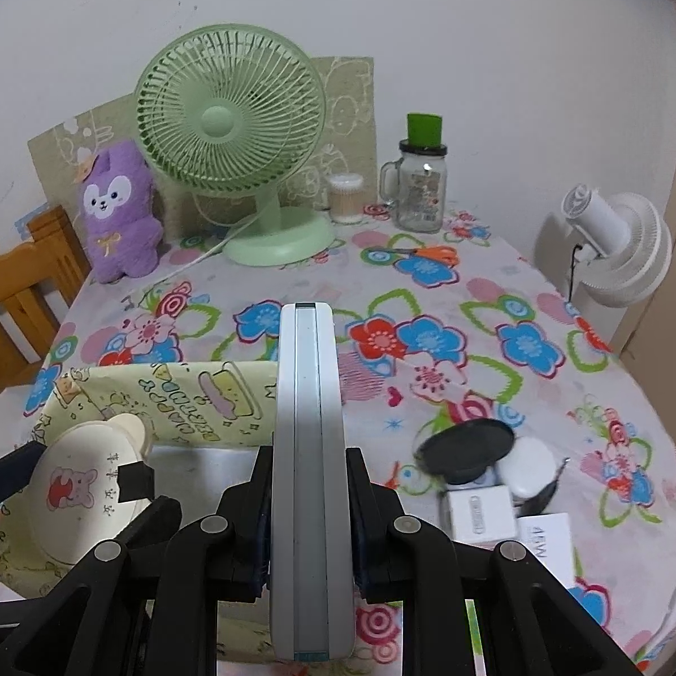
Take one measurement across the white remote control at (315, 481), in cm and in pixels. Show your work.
Real size ≈ 2.0 cm
Endpoints: (272, 483), (347, 481)
Size in pixels = √((347 − 272)² + (483 − 481)²) = 75 px
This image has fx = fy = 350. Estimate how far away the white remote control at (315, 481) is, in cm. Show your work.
Depth = focal length × real size ÷ size in pixels = 350 × 2.0 ÷ 75 = 9.3 cm
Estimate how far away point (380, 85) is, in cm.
42.1
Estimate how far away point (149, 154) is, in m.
0.318
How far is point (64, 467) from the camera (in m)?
0.130
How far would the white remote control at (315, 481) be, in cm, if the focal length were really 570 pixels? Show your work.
Depth = focal length × real size ÷ size in pixels = 570 × 2.0 ÷ 75 = 15.2 cm
